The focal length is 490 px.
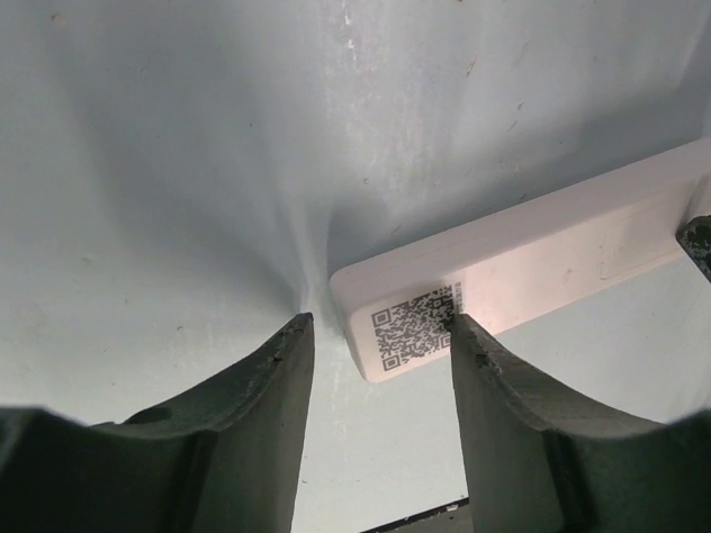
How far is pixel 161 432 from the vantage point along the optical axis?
0.210ft

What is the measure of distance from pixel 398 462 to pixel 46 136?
0.595 ft

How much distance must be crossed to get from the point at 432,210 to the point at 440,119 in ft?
0.093

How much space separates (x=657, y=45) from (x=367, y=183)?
0.329 ft

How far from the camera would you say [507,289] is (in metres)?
0.149

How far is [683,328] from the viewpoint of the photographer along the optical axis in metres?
0.238

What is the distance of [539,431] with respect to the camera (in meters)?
0.063

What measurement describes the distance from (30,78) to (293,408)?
0.289 feet

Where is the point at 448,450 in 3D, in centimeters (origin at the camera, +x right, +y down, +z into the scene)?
(4.4, 8.6, 22.5)

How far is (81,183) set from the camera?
11.4 centimetres

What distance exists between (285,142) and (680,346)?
24.1 centimetres

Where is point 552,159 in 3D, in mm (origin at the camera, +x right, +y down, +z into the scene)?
(64, -35, 152)

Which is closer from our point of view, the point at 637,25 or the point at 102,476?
the point at 102,476

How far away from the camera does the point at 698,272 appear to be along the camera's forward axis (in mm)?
215

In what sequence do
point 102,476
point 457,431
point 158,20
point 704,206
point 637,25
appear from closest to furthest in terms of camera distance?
point 102,476 → point 158,20 → point 637,25 → point 704,206 → point 457,431

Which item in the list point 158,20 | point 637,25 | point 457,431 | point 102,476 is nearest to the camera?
point 102,476

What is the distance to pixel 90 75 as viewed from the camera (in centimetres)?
10.3

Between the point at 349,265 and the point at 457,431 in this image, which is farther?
the point at 457,431

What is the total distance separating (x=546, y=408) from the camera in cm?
7.6

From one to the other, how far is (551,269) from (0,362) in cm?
15.7

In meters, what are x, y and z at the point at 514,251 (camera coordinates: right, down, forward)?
(0.047, -0.005, 0.141)

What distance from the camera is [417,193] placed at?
0.471 feet

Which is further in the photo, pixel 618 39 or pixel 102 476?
pixel 618 39
